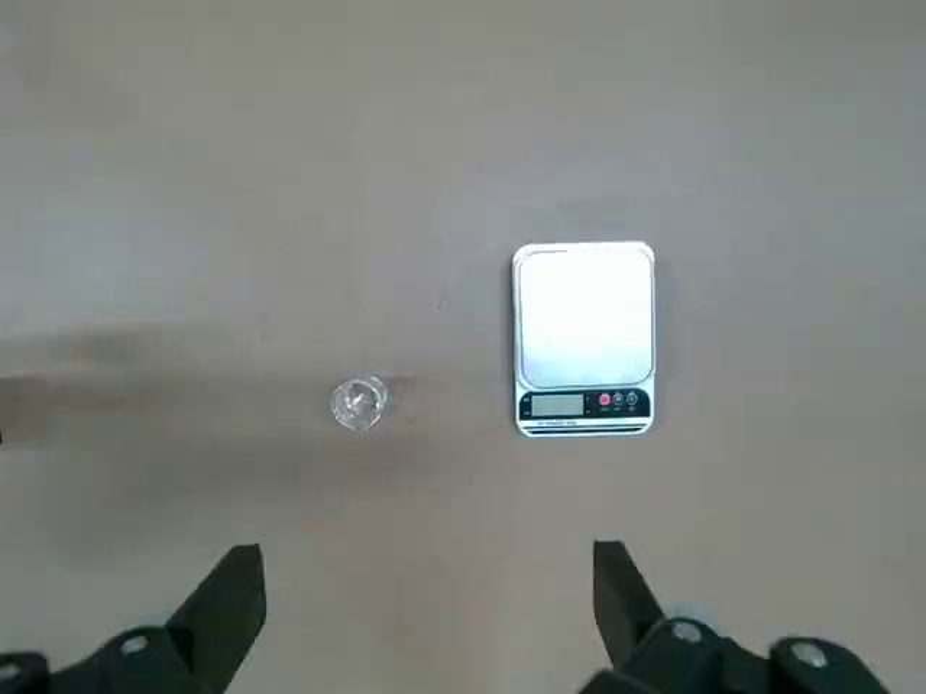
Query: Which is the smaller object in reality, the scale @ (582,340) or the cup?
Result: the cup
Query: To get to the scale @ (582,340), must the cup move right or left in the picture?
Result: right
